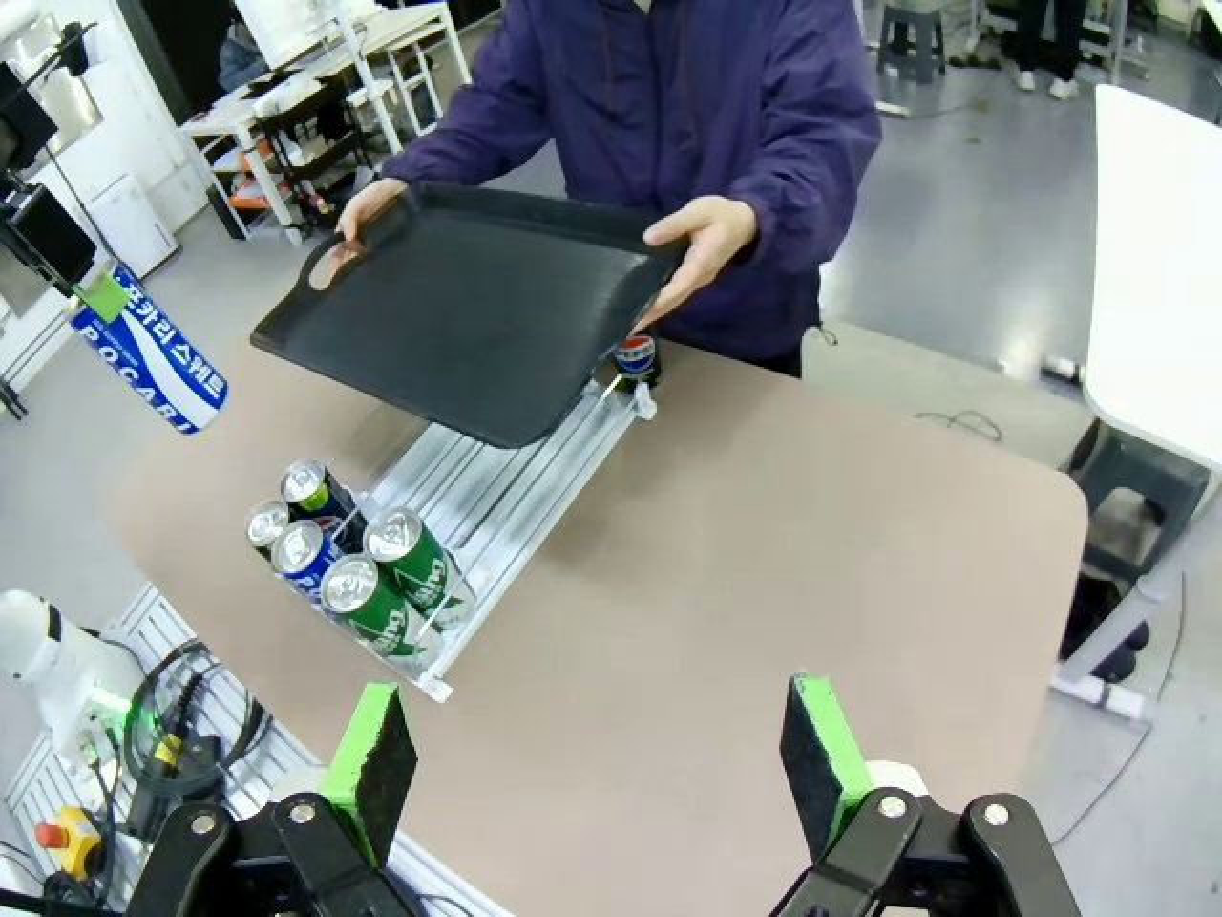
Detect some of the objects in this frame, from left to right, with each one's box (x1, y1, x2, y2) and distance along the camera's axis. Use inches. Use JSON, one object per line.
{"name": "silver metal rack", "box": [4, 586, 508, 917], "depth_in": 27.6}
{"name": "white table", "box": [179, 2, 470, 245], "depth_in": 100.6}
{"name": "black soda can", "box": [246, 501, 292, 560], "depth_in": 23.5}
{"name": "black soda can", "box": [281, 460, 367, 554], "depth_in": 23.8}
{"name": "green soda can", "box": [321, 554, 441, 667], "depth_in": 20.1}
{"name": "silver metal rack", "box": [359, 376, 655, 703], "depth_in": 27.9}
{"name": "green soda can", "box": [365, 508, 475, 630], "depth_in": 20.9}
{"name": "gray stool", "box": [876, 0, 945, 84], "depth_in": 118.4}
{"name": "white table", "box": [1054, 86, 1222, 695], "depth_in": 26.4}
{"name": "gray stool", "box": [1065, 420, 1211, 585], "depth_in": 45.8}

